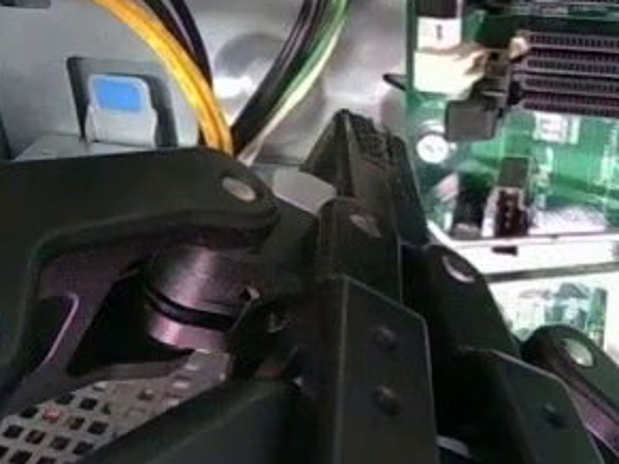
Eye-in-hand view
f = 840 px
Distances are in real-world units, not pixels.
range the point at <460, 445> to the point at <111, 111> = 13 centimeters
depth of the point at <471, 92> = 14 centimeters
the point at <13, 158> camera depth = 22 centimeters
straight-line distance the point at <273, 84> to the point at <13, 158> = 9 centimeters
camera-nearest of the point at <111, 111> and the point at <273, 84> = the point at <273, 84>
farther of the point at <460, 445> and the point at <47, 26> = the point at <47, 26>
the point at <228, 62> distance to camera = 18 centimeters
